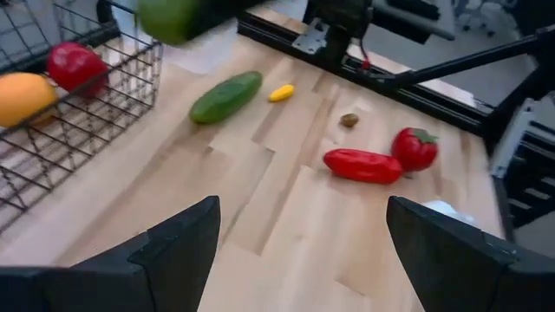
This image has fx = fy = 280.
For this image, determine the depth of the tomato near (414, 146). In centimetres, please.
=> The depth is 42.0 centimetres.
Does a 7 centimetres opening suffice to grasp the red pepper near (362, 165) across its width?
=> yes
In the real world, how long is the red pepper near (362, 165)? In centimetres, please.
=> 11.9 centimetres end to end.
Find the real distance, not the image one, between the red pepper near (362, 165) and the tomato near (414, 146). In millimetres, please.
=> About 89 millimetres, straight-line.
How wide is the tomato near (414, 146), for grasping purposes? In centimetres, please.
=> I'd put it at 6.6 centimetres.
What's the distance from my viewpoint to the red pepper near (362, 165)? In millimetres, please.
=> Estimated at 407 millimetres.
